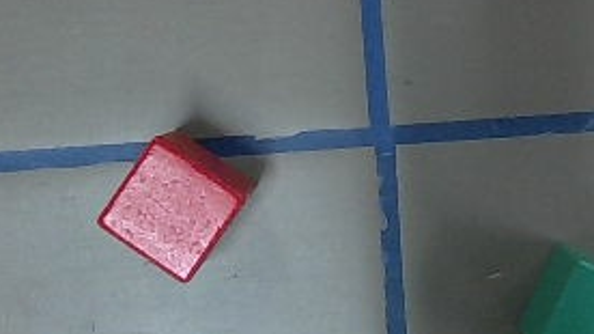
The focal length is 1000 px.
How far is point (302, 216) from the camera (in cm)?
49.3
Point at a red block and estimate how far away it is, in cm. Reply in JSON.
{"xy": [181, 197], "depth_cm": 43.9}
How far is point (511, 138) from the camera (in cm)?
49.0
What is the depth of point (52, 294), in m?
0.494
